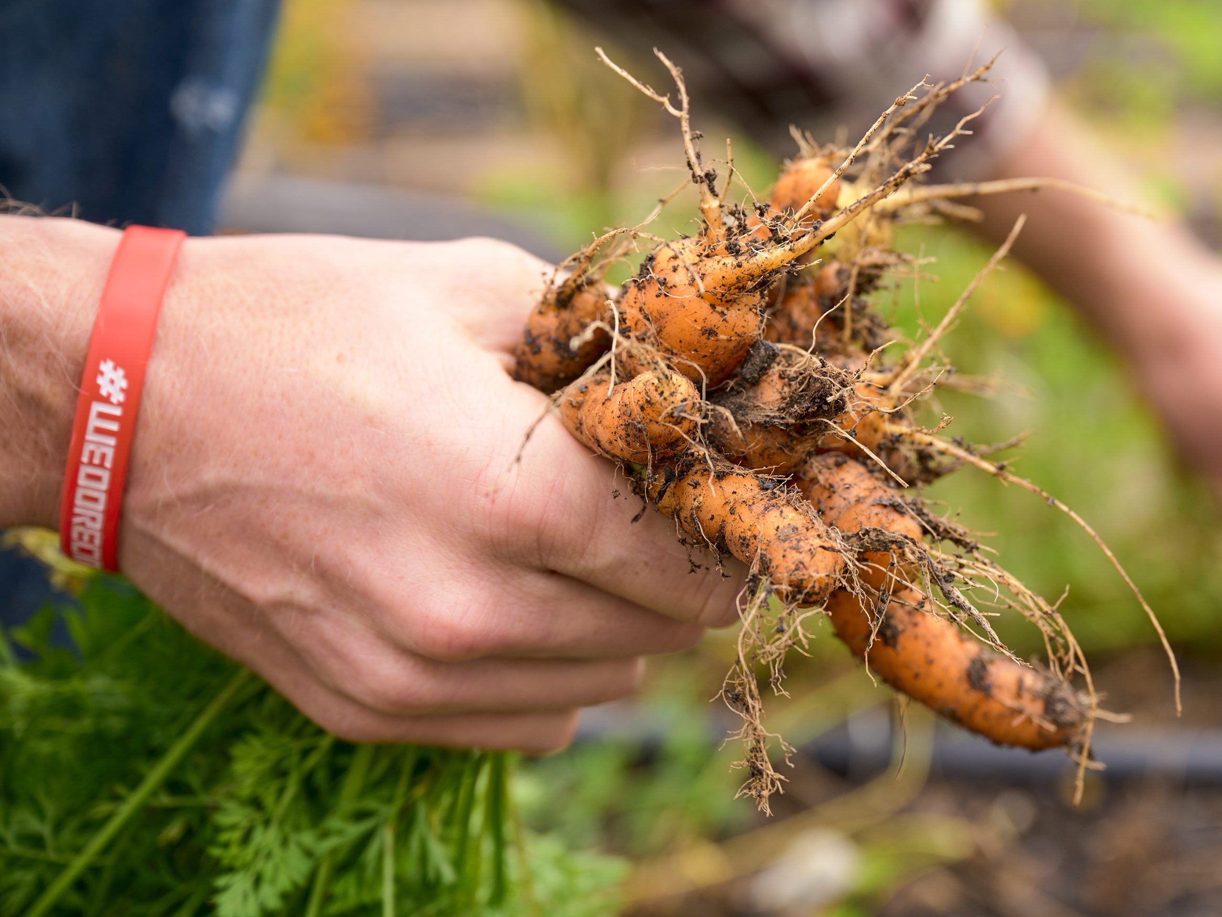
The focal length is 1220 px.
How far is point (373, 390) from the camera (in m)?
0.23
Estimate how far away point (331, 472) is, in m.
0.23
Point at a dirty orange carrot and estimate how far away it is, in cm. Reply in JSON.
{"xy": [958, 673], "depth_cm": 26.3}
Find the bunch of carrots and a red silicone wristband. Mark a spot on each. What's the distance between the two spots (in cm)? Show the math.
Bunch of carrots: at (808, 428), depth ≈ 23.6 cm
Red silicone wristband: at (114, 393), depth ≈ 23.2 cm
Difference in the image plane ≈ 13.2 cm
Depth difference = 23.6 - 23.2 = 0.4 cm
Straight-line distance = √(difference in the image plane² + depth difference²) = √(13.2² + 0.4²) = 13.2 cm
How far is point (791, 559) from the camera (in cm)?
21.9
